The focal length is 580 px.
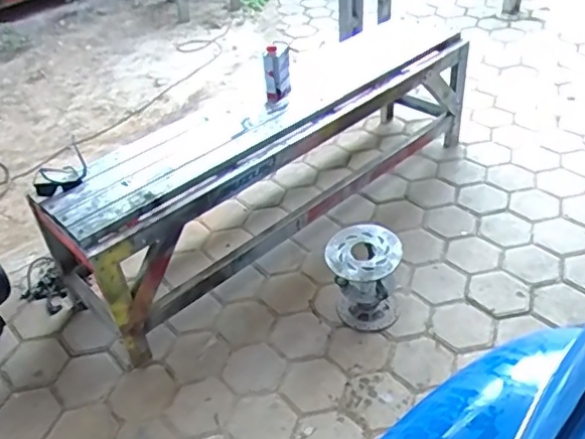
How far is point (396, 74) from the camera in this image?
213.9 centimetres

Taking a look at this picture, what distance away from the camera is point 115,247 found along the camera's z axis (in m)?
1.584

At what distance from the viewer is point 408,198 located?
2314 mm

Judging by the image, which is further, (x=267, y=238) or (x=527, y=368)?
(x=267, y=238)

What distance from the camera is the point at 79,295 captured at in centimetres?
198.1

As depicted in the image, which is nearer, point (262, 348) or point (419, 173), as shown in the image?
point (262, 348)

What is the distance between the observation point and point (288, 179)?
2.400 m

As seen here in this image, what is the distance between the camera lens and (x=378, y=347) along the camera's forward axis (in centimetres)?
183.5

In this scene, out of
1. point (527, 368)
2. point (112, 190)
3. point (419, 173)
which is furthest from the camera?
point (419, 173)

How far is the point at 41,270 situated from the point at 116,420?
2.419 feet

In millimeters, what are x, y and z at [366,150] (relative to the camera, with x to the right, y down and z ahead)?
(326, -306, 2568)

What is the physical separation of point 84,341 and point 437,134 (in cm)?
158.6

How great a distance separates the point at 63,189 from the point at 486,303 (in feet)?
4.537

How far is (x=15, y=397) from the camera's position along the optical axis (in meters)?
1.772

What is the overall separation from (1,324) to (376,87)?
5.141ft

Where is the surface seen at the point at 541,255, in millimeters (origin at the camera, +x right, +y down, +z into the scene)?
(883, 127, 2060)

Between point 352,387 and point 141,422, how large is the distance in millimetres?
641

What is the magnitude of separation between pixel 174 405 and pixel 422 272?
3.140 feet

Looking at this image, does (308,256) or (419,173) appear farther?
(419,173)

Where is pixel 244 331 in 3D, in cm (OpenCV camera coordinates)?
(-16.2, 37.6, 192.4)

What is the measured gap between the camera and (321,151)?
243.9 cm

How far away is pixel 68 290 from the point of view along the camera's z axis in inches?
79.09

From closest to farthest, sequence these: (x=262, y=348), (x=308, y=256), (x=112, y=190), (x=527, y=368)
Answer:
(x=527, y=368) → (x=112, y=190) → (x=262, y=348) → (x=308, y=256)
